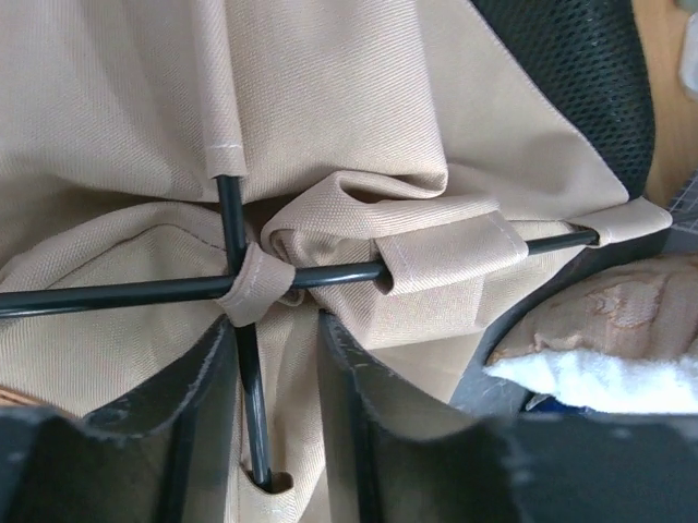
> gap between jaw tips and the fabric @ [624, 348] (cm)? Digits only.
35.5
